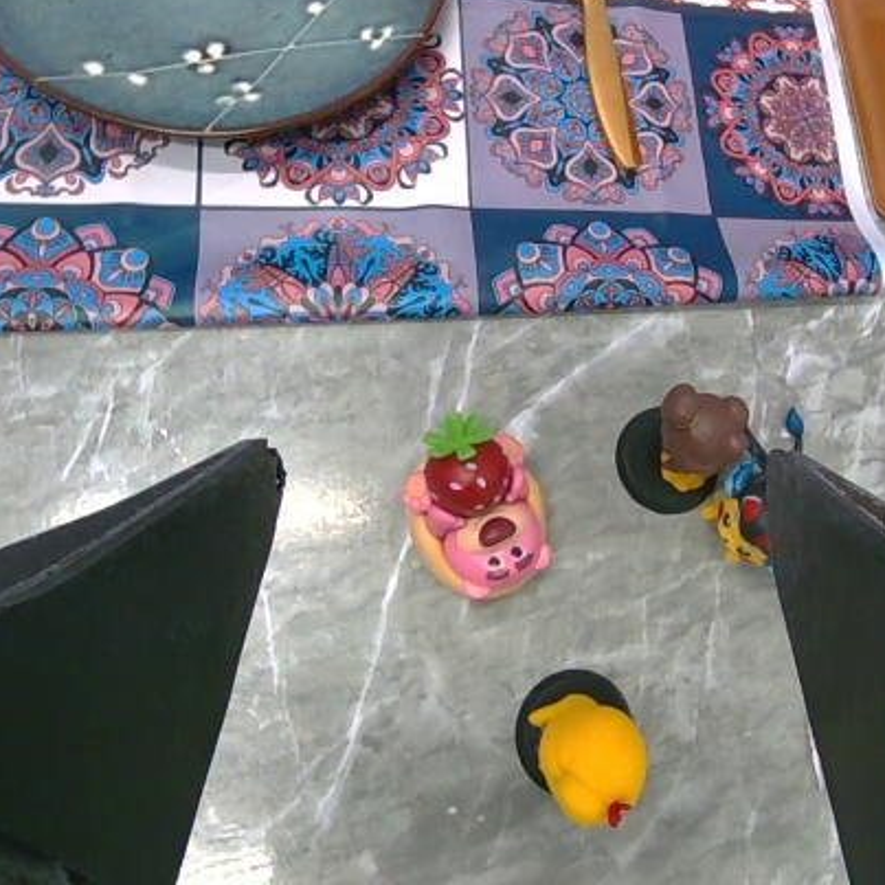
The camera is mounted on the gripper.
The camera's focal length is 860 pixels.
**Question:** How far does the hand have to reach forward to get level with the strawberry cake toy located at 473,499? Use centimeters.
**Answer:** 7.5 cm

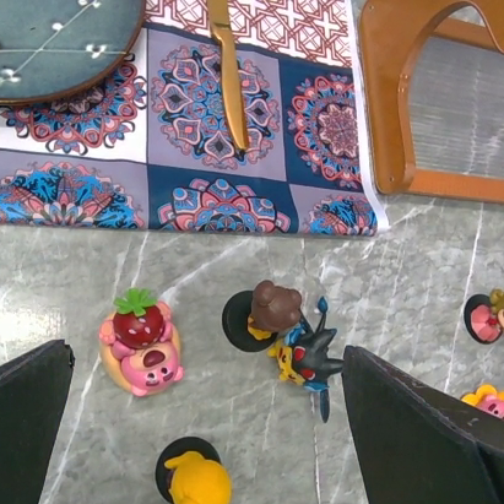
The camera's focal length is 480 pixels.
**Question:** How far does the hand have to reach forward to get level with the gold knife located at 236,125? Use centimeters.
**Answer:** 27.3 cm

